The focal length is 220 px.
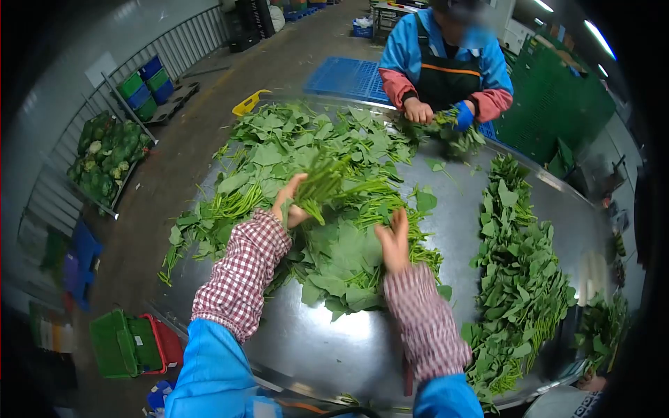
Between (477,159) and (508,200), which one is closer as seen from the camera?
(508,200)

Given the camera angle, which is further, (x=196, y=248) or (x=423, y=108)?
(x=196, y=248)

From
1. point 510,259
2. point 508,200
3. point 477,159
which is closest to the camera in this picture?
point 510,259

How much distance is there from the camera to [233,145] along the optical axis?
82.2 cm

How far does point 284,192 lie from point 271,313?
1.172 ft

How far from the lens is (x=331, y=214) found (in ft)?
1.797

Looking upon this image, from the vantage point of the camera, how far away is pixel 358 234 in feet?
1.644

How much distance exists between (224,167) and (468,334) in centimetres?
103.3

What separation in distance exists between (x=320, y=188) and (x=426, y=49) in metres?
0.683

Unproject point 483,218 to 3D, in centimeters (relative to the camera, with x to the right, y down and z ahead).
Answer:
(54.4, 1.0, 57.1)

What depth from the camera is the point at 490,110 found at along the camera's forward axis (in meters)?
0.490

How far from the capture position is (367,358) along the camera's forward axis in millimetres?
475

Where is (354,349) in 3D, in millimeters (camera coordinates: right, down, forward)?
(85, 358, 488)

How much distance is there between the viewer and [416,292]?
0.320m

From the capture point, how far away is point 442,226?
613 millimetres

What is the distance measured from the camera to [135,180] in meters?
1.956

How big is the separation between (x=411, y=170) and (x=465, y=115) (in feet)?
0.931

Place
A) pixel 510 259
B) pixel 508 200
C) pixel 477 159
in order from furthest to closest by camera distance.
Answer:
pixel 477 159
pixel 508 200
pixel 510 259

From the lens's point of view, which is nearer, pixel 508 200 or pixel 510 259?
pixel 510 259

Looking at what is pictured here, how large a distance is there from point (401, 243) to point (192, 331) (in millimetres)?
382

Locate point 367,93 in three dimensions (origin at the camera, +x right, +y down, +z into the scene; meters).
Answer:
(0.468, -1.260, 1.925)

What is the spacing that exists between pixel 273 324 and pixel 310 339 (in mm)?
109

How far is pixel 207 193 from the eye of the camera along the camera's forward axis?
2.417 feet
